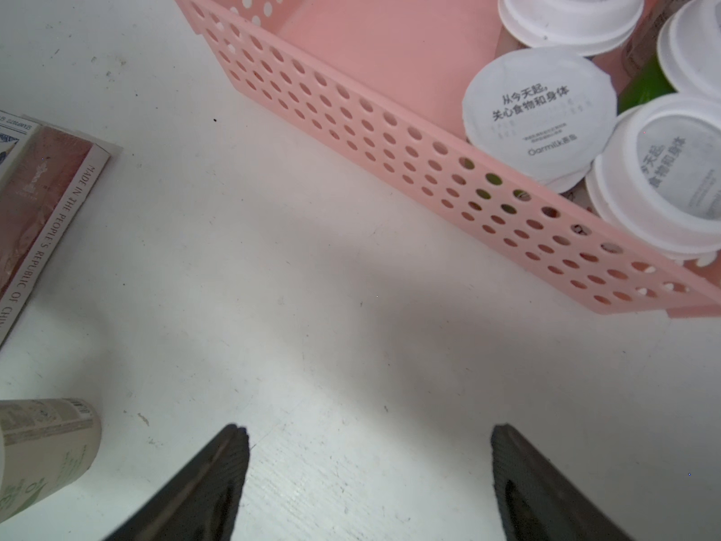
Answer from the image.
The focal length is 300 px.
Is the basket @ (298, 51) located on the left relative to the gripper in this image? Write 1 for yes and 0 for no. 1
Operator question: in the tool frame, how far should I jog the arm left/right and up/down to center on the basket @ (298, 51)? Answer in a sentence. Go 0.034 m left and 0.111 m up.
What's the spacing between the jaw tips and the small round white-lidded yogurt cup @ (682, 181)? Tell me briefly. 0.174 m from the fingertips.
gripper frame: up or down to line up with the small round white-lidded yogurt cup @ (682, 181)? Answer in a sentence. Shift up.
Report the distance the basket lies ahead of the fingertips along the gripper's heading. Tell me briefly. Around 0.120 m to go.
